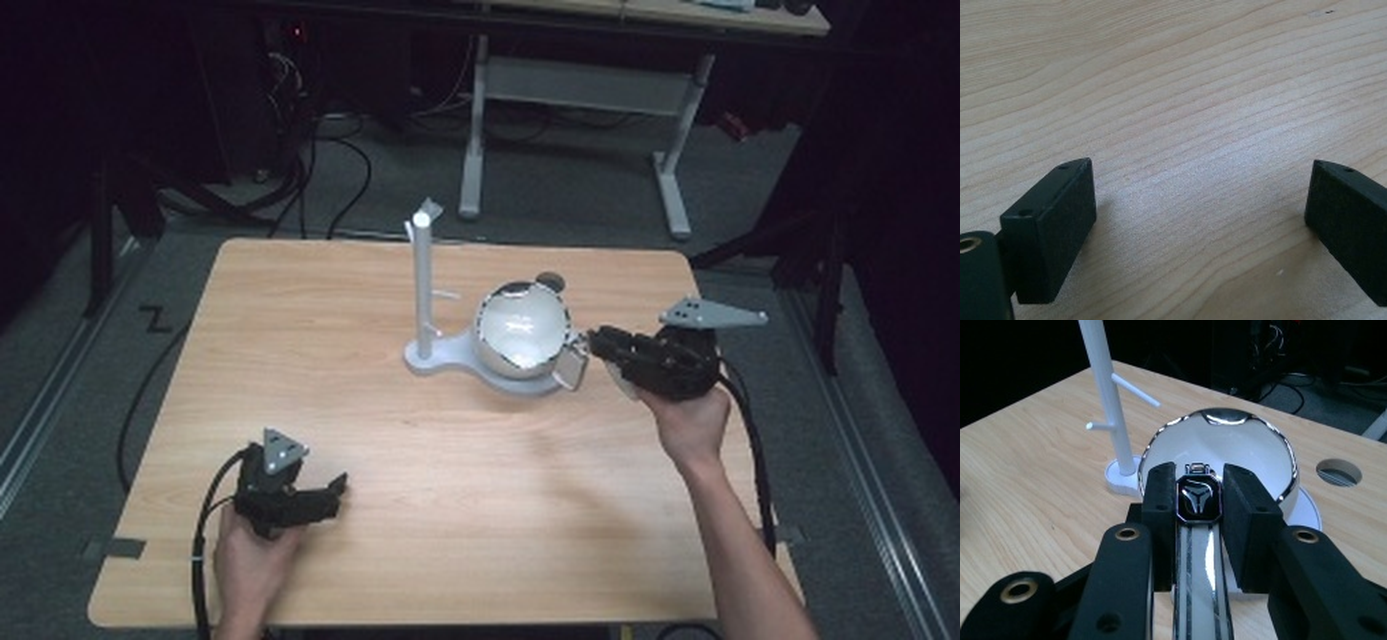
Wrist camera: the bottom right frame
**How far off is the watch at pixel [1199, 503] from the bowl at pixel [1228, 444]? Write numbers in words.**
twenty-one centimetres

**Given 20 centimetres, is the watch at pixel [1199, 503] nearer the camera than that? Return a boolean.**
true

**Q: distance between pixel [1150, 532] and pixel [1365, 428]? Write numbers in words.**
one hundred sixty-four centimetres

**What is the depth value of pixel [1015, 504]? Write numbers in words.**
thirty-seven centimetres

**Distance from camera: which is greater, pixel [1365, 428] or the bowl at pixel [1228, 444]?**
pixel [1365, 428]

**Find the real distance, not the image one, between pixel [1015, 504] and pixel [1349, 427]. Write numbers in words.**
one hundred fifty-one centimetres

**What's the extra depth of pixel [1154, 403] beyond pixel [1193, 469]? Write numbers in words.**
eighteen centimetres

**Along the viewing direction, how far away is pixel [1349, 427]? Write numbers in words.**
one hundred forty-two centimetres

